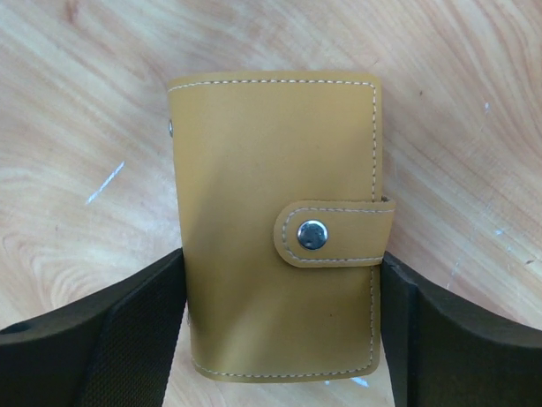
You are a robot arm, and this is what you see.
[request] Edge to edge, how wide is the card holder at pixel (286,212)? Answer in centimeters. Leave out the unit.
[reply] 7.1
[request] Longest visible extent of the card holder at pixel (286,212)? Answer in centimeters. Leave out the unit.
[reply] 10.2
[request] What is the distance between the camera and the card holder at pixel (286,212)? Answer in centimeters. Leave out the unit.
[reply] 11.8
